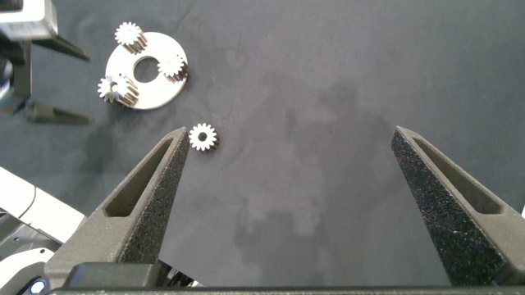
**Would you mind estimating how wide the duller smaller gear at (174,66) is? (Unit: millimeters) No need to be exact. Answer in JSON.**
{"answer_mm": 41}

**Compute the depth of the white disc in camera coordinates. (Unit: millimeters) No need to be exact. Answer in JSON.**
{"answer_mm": 437}

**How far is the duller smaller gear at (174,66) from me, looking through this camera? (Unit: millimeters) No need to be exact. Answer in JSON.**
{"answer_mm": 412}

